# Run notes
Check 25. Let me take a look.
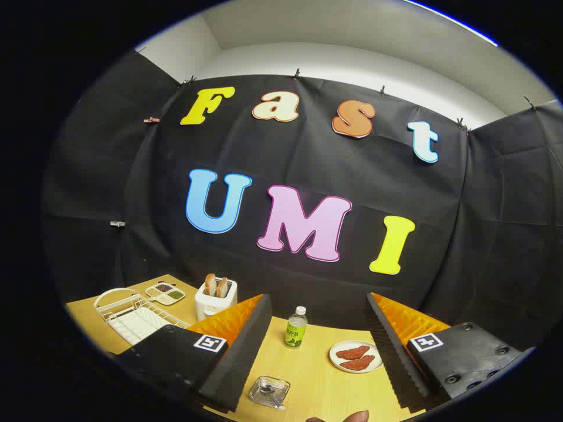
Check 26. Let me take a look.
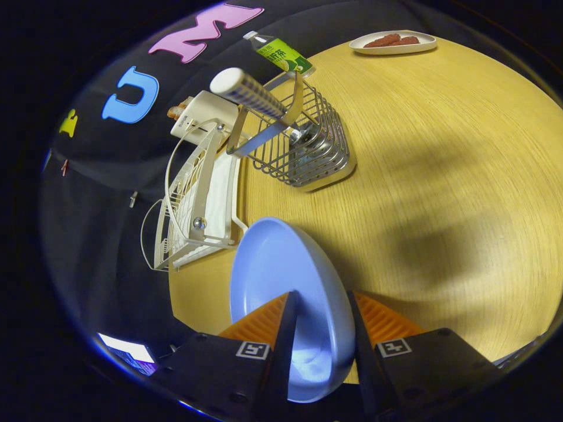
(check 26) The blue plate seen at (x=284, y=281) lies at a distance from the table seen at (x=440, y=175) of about seventeen centimetres.
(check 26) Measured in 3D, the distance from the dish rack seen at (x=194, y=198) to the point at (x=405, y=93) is thirty centimetres.
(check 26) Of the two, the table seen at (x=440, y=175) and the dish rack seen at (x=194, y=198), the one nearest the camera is the table.
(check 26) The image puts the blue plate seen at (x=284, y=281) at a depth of seventeen centimetres.
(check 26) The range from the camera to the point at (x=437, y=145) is twelve centimetres.
